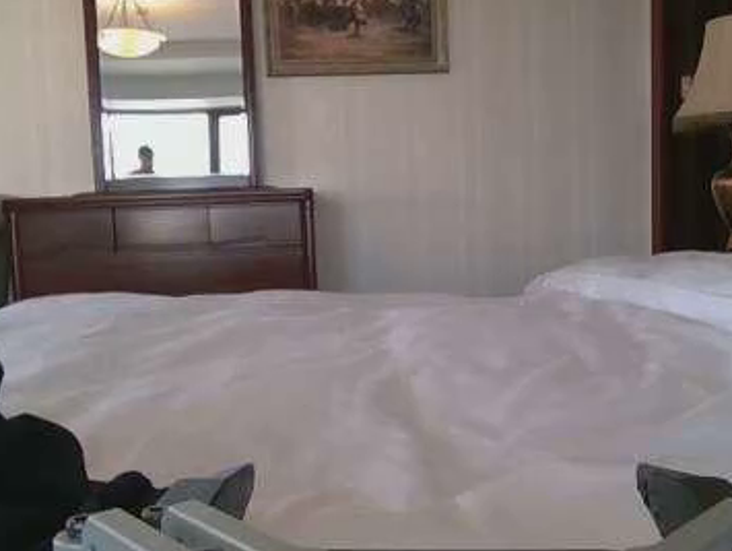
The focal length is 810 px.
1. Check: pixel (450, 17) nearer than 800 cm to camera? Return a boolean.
True
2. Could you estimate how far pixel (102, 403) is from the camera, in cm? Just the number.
70.5
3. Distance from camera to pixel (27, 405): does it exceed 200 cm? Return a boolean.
False
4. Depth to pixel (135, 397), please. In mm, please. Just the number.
726
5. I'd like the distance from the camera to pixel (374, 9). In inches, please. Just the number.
139.4
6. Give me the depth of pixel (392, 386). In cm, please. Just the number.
73.0
